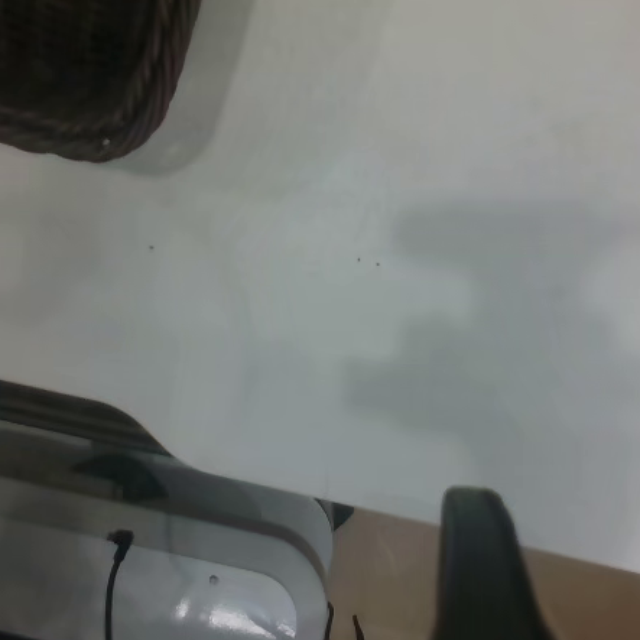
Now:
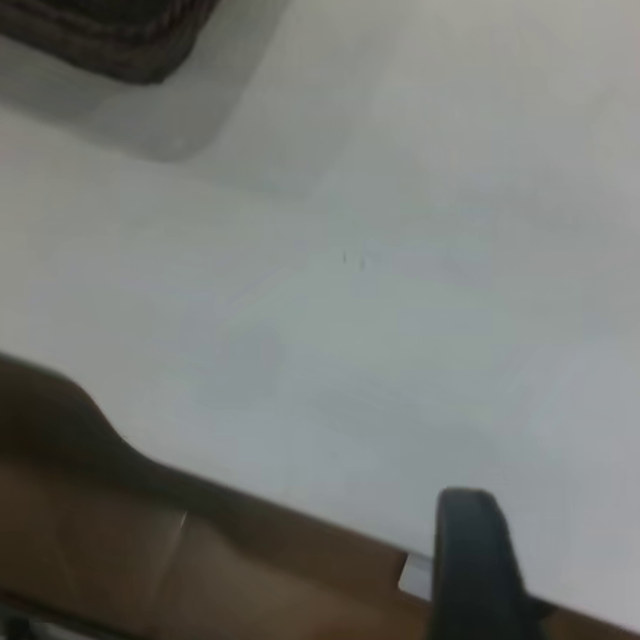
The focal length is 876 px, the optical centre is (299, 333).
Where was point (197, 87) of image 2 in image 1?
[181, 85]
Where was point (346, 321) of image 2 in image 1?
[363, 323]
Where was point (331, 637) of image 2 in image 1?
hidden
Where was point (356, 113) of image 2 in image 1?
[352, 91]
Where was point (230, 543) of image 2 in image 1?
hidden
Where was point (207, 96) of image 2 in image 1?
[193, 93]
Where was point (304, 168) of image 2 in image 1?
[304, 164]
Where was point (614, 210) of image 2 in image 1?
[636, 168]
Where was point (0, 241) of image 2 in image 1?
[22, 282]
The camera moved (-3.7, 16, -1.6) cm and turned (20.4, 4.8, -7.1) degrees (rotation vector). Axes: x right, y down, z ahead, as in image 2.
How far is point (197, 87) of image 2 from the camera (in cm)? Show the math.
In image 1: (181, 85)
Lens distortion: small
With the camera's turn undone = (181, 85) rotated by (-20.4, -4.8, 7.1) degrees = (122, 385)
Shift in y = 385 − 87 = 298 px
Pixels from centre = 385 − 333 = 52 px
Depth = (focal length × move down − pixels from centre × move ahead) / shift = (876 × 16 − 52 × (-1.6)) / 298 = (14016 − (-83.2)) / 298 = 14099.2 / 298 = 47.3 cm
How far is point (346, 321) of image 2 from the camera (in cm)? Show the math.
In image 1: (363, 323)
Lens distortion: small
With the camera's turn undone = (363, 323) rotated by (-20.4, -4.8, 7.1) degrees = (271, 650)
Shift in y = 650 − 321 = 329 px
Pixels from centre = 650 − 333 = 317 px
Depth = (focal length × move down − pixels from centre × move ahead) / shift = (876 × 16 − 317 × (-1.6)) / 329 = (14016 − (-507.2)) / 329 = 14523.2 / 329 = 44.1 cm
